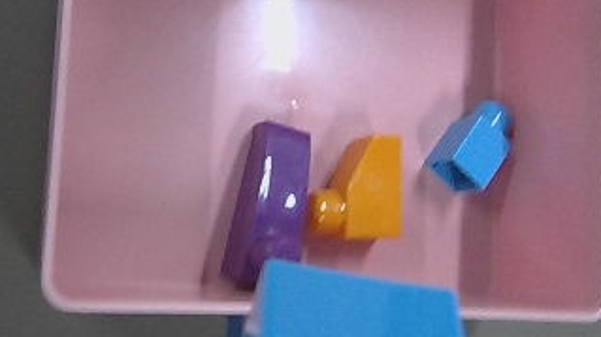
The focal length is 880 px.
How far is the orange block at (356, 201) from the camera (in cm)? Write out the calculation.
Physical span: about 6.3 cm
Endpoints: (356, 142), (356, 240)
Span in the image = 240 - 142 = 98 px
Distance from the camera = focal length * physical span / span in the image = 880 * 6.3 / 98 = 56.6 cm
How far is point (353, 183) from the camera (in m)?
0.540
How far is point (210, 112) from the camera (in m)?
0.543
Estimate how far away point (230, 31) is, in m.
0.552
